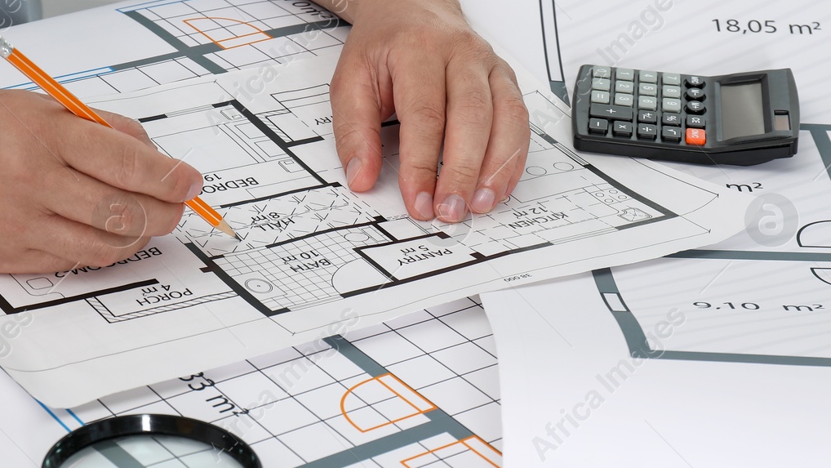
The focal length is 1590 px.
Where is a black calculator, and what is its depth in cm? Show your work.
Pixel: (685, 116)
Edge pixels: (573, 111), (797, 121)
Size in the image = √((797 - 573)² + (121 - 111)²) = 224 px
Actual size ≈ 12.4 cm
Depth = focal length · actual size / size in the image = 1590 · 12.4 / 224 = 88.0 cm
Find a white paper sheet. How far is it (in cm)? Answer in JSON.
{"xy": [277, 206], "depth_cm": 80.9}
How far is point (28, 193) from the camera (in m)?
0.734
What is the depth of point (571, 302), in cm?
73.9
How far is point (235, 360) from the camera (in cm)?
69.7
